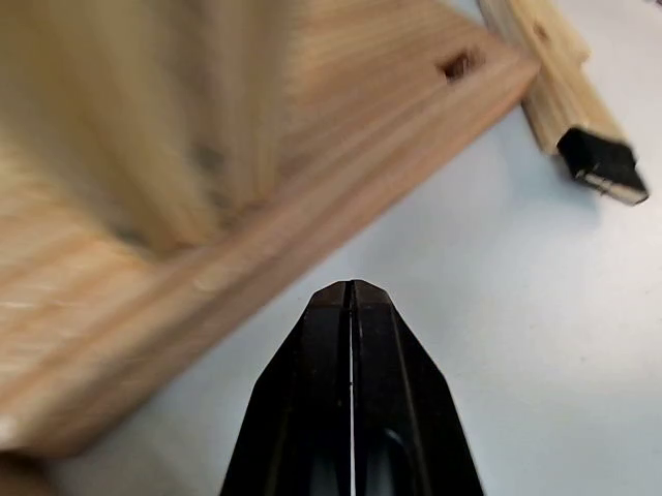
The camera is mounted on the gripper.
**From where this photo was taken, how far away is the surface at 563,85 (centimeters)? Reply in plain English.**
The z-distance from the camera to the surface at 563,85 is 18.2 centimeters.

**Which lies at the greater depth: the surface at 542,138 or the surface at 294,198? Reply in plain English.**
Out of the surface at 542,138 and the surface at 294,198, the one further from the camera is the surface at 542,138.

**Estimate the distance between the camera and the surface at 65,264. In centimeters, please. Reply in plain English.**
The camera's distance to the surface at 65,264 comes out to 10.4 centimeters.

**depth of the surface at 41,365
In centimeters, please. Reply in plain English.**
The camera is separated from the surface at 41,365 by 9.0 centimeters.

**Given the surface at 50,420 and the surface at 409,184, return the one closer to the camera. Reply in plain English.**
Between the surface at 50,420 and the surface at 409,184, the one closer to the camera is the surface at 50,420.

